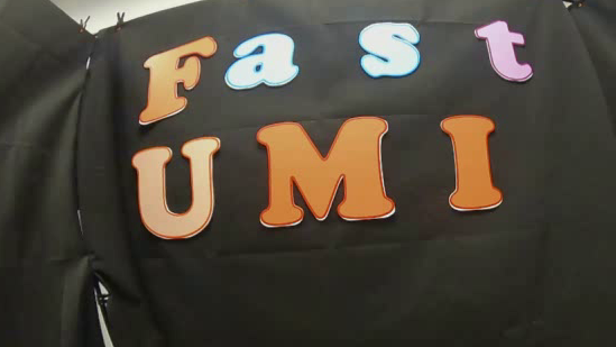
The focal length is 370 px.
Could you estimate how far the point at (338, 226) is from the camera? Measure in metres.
I'd say 1.060 metres.

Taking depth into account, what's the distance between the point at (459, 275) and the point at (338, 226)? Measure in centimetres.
Roughly 39.5 centimetres.

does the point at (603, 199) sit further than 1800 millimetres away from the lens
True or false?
False.

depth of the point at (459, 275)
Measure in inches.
The point at (459, 275) sits about 37.8 inches away.

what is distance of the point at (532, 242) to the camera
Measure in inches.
Roughly 37.1 inches from the viewpoint.

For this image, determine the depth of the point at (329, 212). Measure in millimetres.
It's about 1073 millimetres away.

